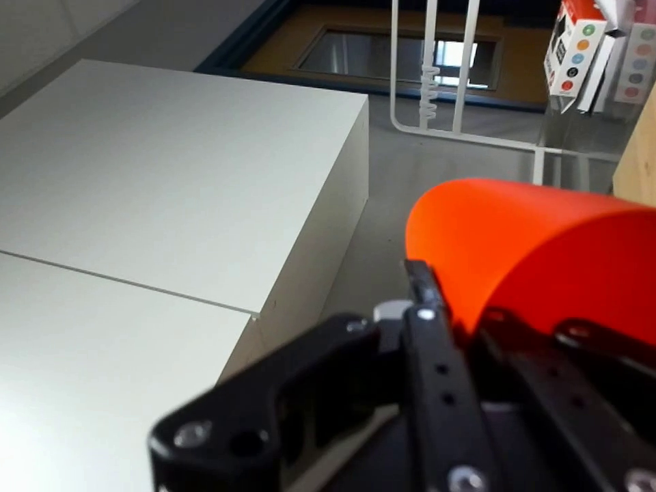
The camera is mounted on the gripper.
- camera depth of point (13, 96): 1376 millimeters
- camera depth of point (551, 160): 1390 millimeters
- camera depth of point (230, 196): 860 millimeters
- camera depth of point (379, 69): 2401 millimeters
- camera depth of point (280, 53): 2416 millimeters
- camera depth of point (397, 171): 1457 millimeters
